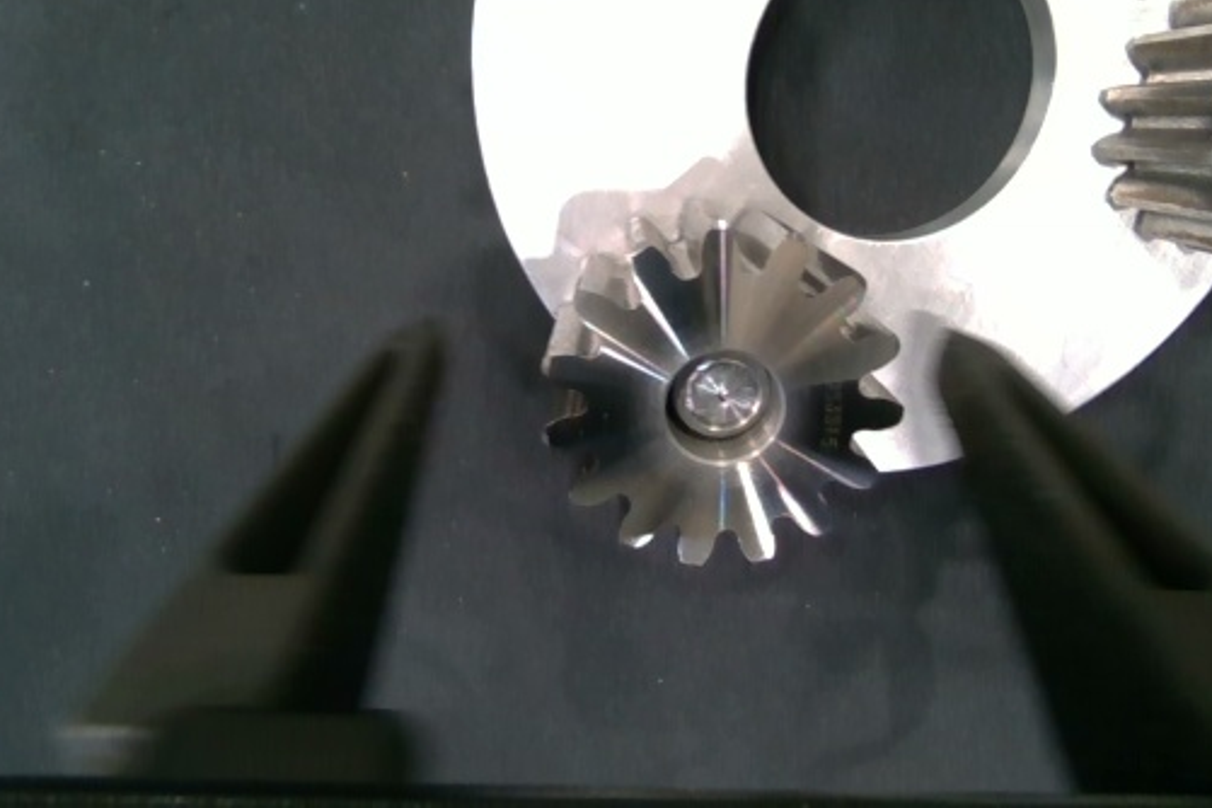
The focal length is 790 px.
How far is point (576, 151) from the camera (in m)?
0.131
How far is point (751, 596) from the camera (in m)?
0.171
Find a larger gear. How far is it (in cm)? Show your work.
Location: (714, 412)
Edges: (712, 230), (733, 532)
Size in pixels = sqrt((733 - 712)**2 + (532 - 230)**2) = 303 px
True size ~ 4.4 cm
Distance = focal length * true size / size in pixels = 790 * 4.4 / 303 = 11.5 cm
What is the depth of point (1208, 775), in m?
0.068
